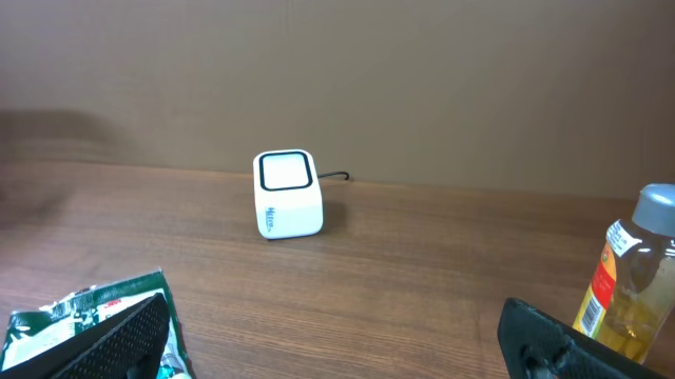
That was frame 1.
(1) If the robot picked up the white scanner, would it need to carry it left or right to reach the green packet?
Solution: left
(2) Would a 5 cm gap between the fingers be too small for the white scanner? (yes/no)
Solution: yes
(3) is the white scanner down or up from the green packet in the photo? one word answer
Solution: up
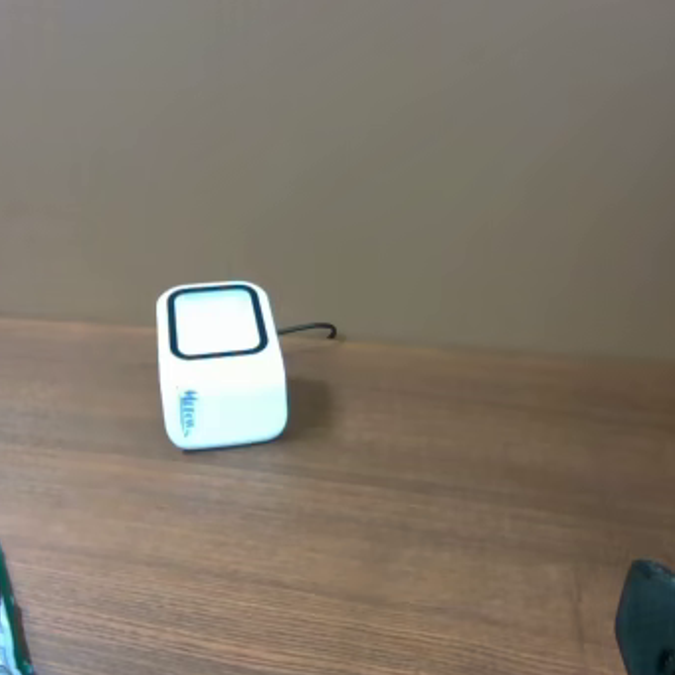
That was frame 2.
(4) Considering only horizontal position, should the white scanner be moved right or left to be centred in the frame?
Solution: right
